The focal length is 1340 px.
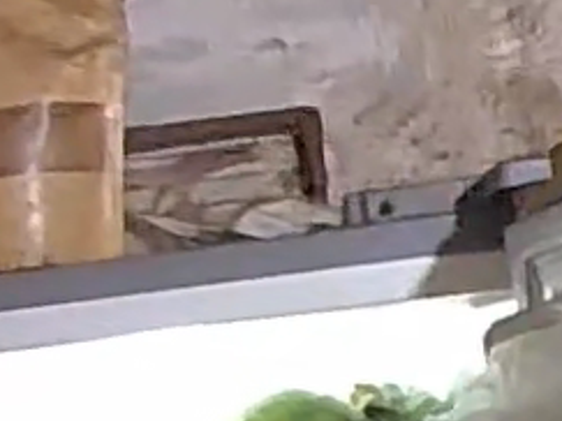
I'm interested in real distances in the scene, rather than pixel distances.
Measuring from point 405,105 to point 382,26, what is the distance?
8.5 cm

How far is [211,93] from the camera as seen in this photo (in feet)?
4.435

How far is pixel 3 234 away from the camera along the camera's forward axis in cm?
76.4

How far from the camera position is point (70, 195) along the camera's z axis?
0.758m

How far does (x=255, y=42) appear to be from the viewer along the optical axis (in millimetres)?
1344

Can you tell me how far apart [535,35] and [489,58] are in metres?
0.052

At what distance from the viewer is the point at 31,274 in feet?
2.435

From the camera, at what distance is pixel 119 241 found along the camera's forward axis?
786 millimetres

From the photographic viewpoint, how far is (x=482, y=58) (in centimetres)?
135.2

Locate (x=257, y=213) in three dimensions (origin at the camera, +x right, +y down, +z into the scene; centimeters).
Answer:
(-1.8, 0.3, 104.5)

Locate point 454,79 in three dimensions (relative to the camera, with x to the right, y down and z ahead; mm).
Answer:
(174, -131, 1349)

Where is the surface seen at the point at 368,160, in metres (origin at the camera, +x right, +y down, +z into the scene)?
(0.086, -0.049, 1.312)

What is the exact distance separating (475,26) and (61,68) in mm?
685

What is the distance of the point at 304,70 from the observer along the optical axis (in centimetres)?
134.7

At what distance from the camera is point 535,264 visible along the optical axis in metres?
0.649

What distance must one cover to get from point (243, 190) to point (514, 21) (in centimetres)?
32.5
